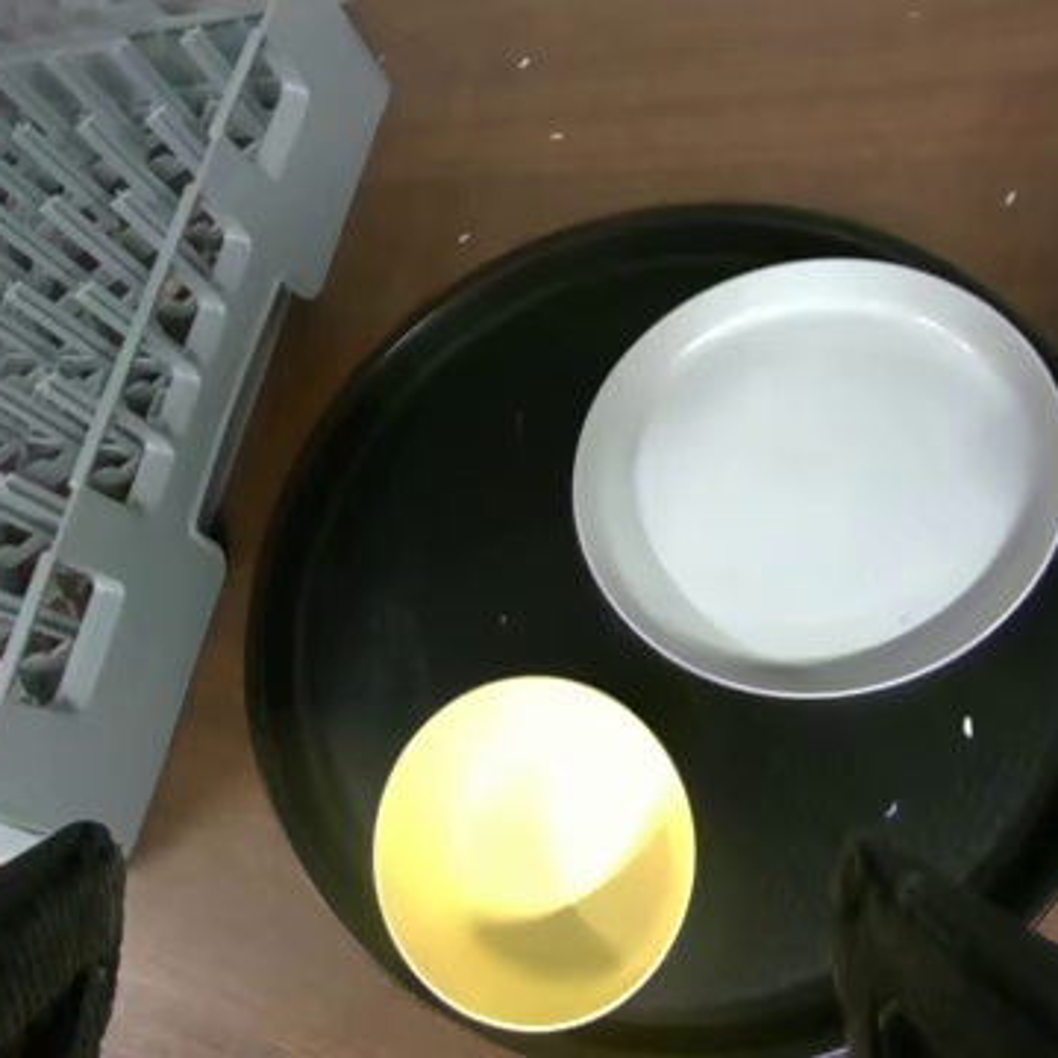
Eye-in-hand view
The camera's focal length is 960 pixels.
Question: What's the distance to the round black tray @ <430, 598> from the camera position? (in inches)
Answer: About 17 inches

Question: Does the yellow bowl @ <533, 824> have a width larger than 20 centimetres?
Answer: No

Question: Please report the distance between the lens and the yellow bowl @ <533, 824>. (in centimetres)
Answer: About 38 centimetres

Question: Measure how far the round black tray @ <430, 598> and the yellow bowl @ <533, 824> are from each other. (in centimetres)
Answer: About 11 centimetres

